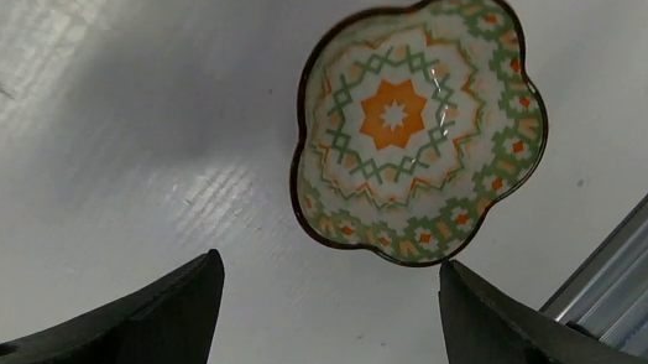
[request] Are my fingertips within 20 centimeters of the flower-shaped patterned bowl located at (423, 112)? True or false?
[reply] true
